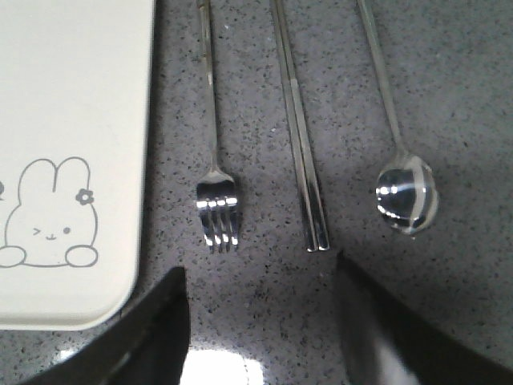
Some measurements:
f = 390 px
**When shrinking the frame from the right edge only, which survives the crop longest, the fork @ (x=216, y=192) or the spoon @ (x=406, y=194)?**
the fork

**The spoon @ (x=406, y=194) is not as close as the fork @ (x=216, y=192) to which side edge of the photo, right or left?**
left

